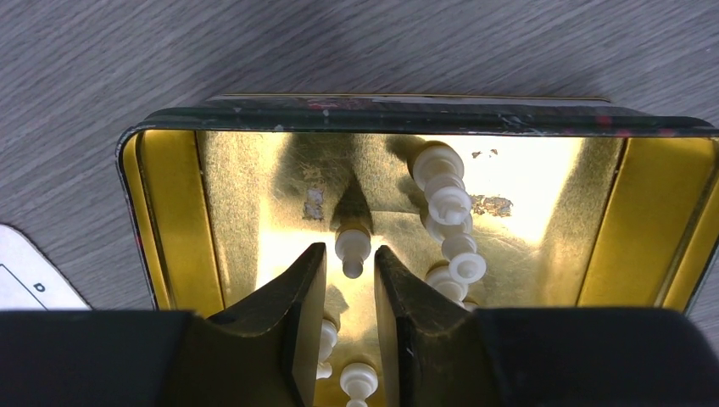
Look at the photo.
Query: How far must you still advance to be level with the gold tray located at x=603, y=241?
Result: 0.6 centimeters.
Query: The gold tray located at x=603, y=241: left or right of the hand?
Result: Right.
